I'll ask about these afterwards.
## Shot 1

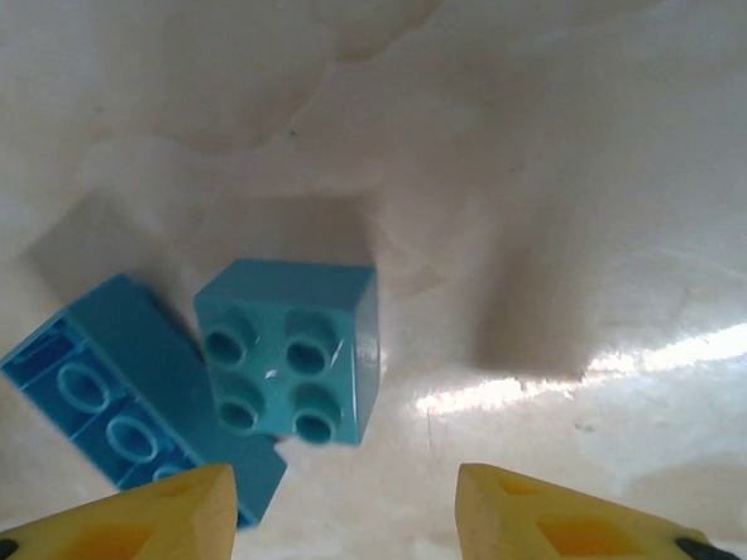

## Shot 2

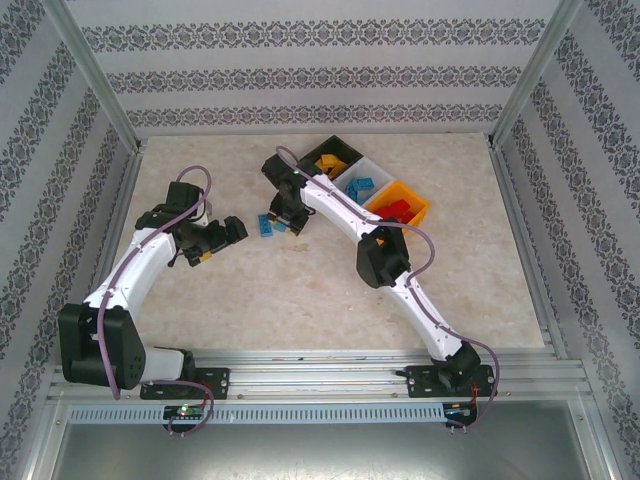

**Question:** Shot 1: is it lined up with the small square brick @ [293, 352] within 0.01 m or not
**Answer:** no

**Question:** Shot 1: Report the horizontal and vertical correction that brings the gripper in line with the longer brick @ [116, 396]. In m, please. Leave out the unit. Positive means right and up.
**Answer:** -0.051, +0.005

